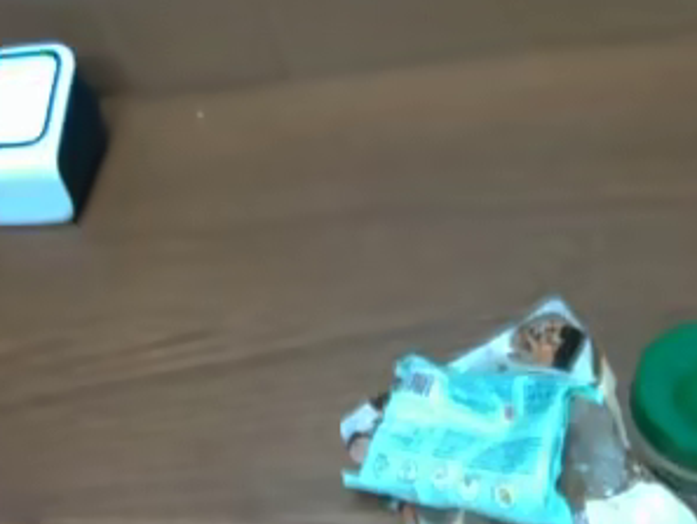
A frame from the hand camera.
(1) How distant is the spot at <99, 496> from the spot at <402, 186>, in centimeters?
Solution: My estimate is 28.4 centimeters.
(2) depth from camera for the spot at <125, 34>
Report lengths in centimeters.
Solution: I'd say 63.7 centimeters.
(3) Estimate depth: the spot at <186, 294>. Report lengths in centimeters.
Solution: It's about 53.6 centimeters away.
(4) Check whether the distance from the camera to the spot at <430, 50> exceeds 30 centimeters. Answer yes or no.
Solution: Yes.
